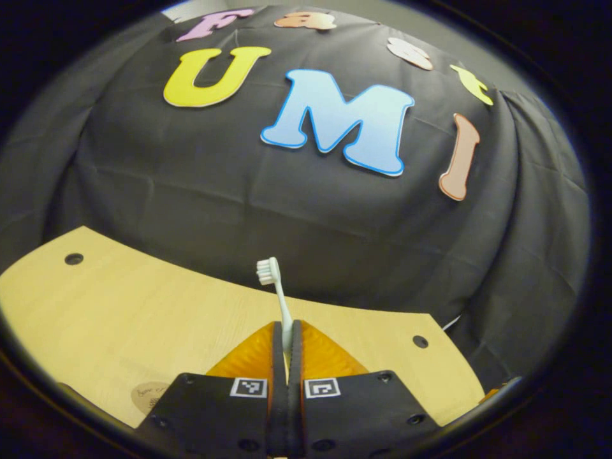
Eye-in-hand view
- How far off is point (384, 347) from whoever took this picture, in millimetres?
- 381 millimetres from the camera.
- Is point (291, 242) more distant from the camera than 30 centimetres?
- Yes
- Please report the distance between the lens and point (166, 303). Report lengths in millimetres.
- I'd say 320 millimetres.
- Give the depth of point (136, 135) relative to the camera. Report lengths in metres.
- I'd say 0.460 metres.
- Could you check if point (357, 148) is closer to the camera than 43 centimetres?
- No
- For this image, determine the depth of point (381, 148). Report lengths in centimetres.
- It's about 54.5 centimetres away.
